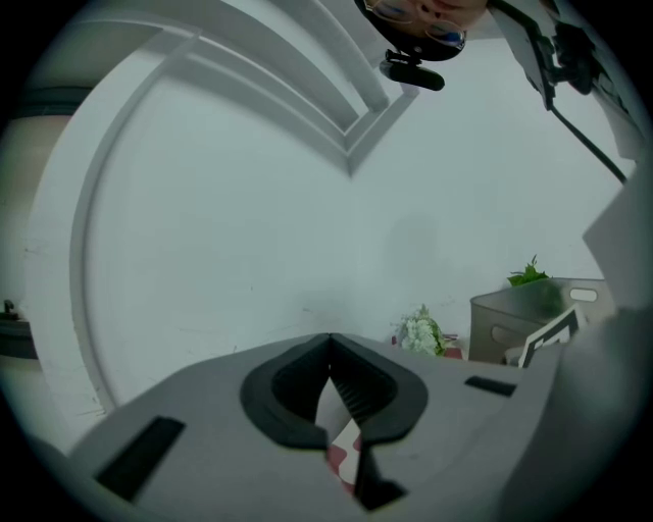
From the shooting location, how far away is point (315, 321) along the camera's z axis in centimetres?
50.9

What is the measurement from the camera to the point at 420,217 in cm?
60.1

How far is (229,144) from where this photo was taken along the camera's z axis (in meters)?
0.306

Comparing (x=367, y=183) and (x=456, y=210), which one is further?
(x=367, y=183)

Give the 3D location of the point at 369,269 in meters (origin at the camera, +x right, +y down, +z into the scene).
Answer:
(0.208, 0.046, 0.759)

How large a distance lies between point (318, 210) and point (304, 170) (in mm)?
162

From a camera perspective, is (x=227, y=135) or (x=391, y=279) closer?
(x=227, y=135)

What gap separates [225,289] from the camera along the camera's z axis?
304mm

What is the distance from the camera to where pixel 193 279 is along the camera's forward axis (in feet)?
0.823

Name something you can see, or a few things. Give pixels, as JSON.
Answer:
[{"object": "basket", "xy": [516, 322]}]

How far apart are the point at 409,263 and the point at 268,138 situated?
73.0 cm

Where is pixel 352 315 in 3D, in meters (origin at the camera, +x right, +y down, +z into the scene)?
(0.114, 0.261, 0.701)

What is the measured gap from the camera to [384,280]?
0.712 metres

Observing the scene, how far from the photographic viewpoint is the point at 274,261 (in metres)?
0.411

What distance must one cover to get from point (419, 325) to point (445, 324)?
236 millimetres

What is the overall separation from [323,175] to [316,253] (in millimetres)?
351

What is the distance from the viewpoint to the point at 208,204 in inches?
11.01

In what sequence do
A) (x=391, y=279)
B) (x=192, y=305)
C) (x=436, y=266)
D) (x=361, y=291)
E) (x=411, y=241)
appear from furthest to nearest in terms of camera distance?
(x=361, y=291)
(x=391, y=279)
(x=411, y=241)
(x=436, y=266)
(x=192, y=305)
